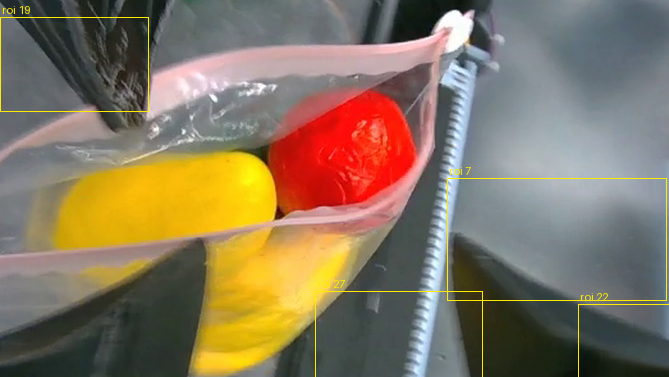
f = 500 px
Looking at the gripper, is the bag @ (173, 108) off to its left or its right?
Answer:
left
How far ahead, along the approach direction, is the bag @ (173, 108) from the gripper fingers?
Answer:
about 6.3 cm
